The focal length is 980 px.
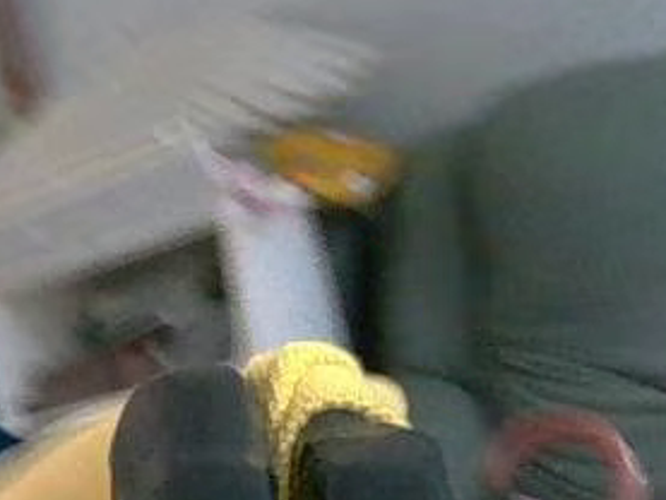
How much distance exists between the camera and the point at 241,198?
1064 mm

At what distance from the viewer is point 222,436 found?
0.260ft

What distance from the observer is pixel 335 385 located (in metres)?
0.097

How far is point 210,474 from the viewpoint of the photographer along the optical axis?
7.3 centimetres

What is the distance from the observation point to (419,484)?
7.4 centimetres

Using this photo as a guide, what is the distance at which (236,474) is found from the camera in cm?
7.3

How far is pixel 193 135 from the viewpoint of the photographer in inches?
40.28

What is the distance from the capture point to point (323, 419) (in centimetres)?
9.1

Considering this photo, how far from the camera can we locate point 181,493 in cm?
7.0
